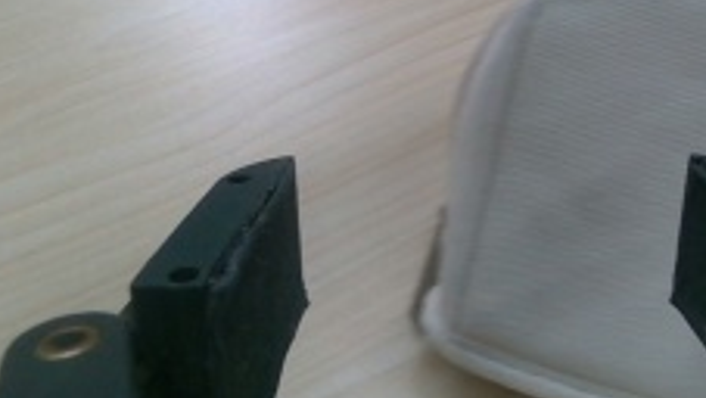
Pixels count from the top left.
**Question:** Find the distance between point column 558, row 377 and the camera. Round it. Tell me briefly.
**Answer:** Estimated at 17cm.

**Question:** Find the distance between point column 343, row 23 and the camera. Round it. Tell me briefly.
**Answer:** Estimated at 27cm.

**Question:** Find the distance between point column 303, row 169 and the camera. Round it. Tell me briefly.
**Answer:** Estimated at 22cm.

**Question:** Find the distance between point column 69, row 135 and the camera. Round it. Tell me briefly.
**Answer:** Estimated at 23cm.

